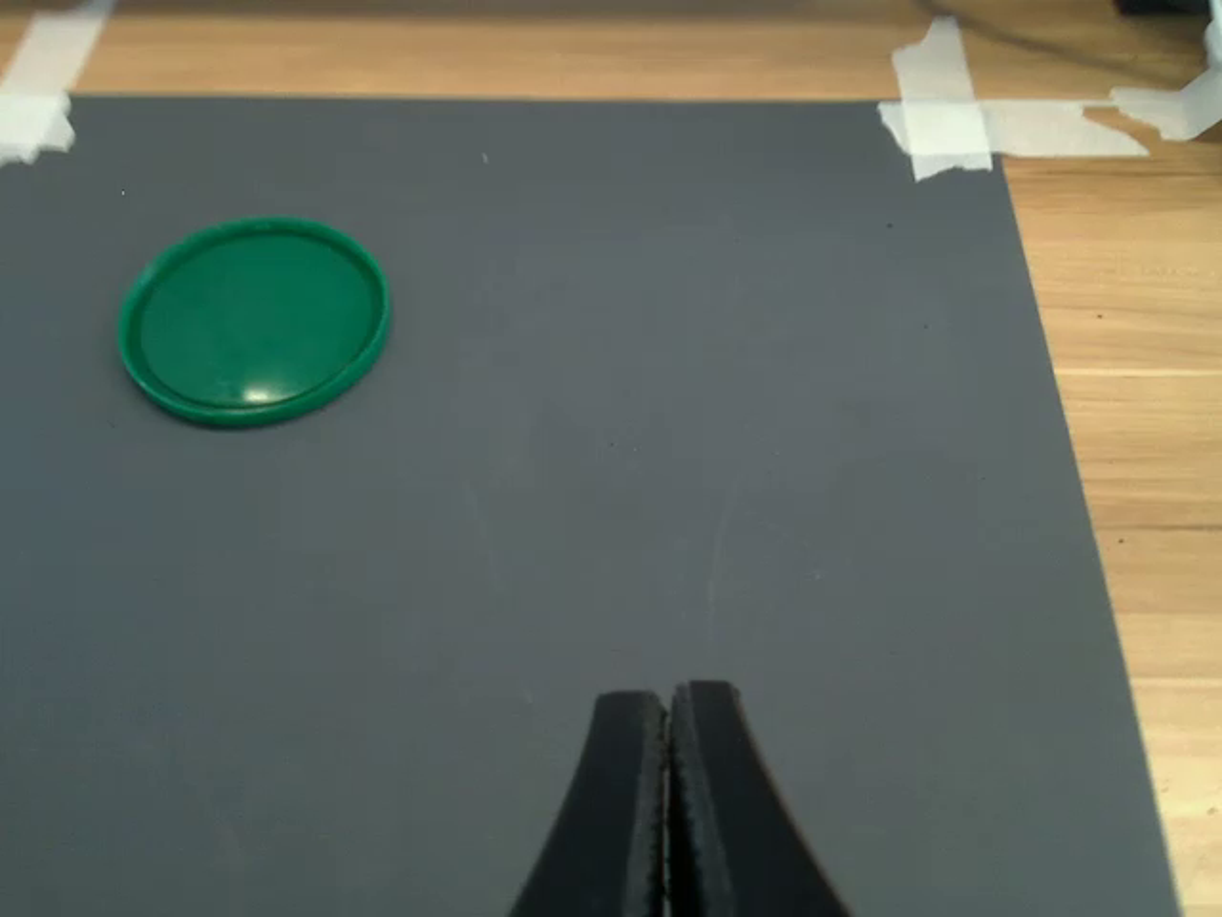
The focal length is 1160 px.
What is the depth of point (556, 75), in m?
0.465
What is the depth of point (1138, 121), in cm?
45.0
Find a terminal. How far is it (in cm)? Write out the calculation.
Position in the image: (256, 321)
Opposite edges: (119, 322), (390, 322)
Span in pixels = 390 − 119 = 271 px
True span ≈ 8.8 cm
Depth = focal length × true span ÷ span in pixels = 1160 × 8.8 ÷ 271 = 37.7 cm
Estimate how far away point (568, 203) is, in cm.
42.6
